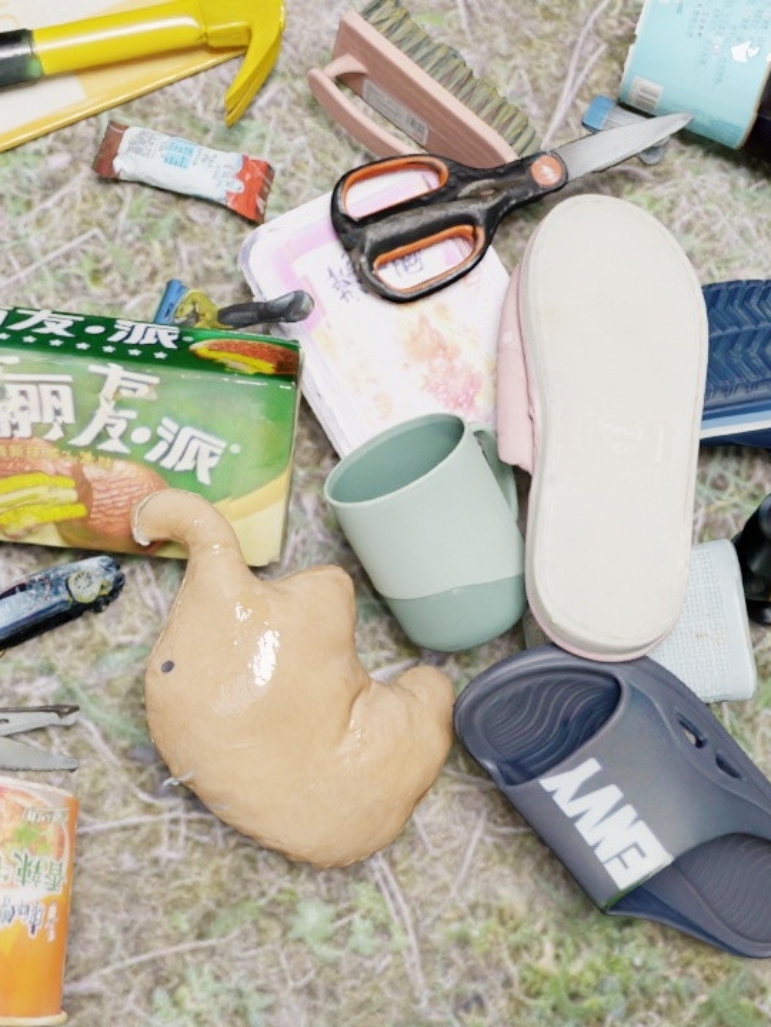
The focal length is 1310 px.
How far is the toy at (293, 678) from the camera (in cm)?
68.9
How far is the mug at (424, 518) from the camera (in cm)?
70.1
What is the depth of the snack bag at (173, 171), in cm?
78.0
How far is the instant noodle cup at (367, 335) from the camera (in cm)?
76.6
